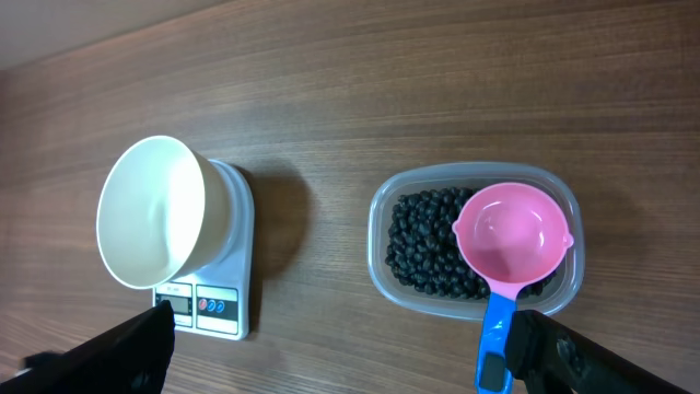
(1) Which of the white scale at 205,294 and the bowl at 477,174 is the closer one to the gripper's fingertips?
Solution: the bowl
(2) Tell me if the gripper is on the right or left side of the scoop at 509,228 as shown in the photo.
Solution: left
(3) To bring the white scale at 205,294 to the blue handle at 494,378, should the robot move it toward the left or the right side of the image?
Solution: right
